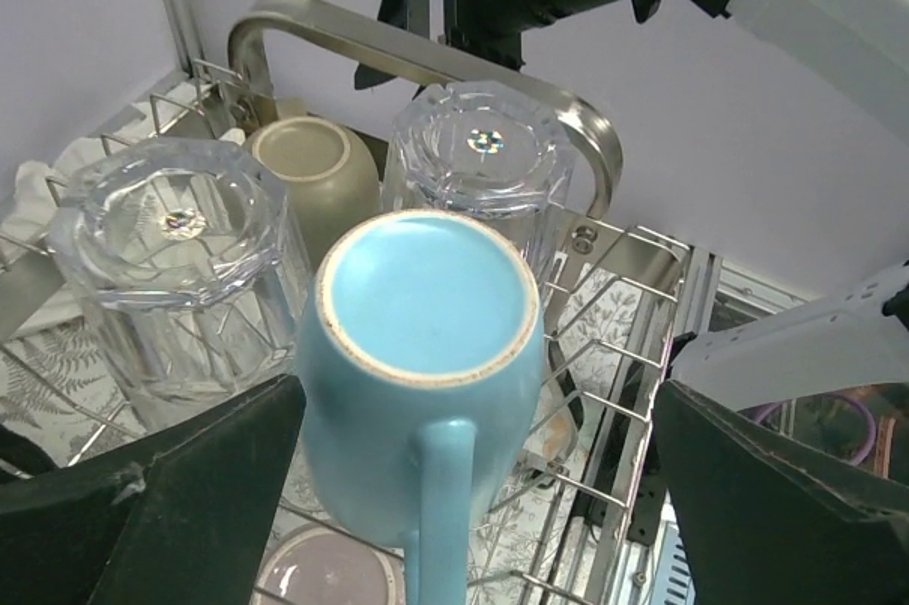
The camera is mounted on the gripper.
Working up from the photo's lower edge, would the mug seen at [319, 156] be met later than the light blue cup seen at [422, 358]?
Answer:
Yes
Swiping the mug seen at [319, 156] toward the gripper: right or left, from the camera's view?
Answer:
Right
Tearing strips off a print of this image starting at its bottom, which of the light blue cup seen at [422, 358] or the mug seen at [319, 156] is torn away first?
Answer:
The light blue cup
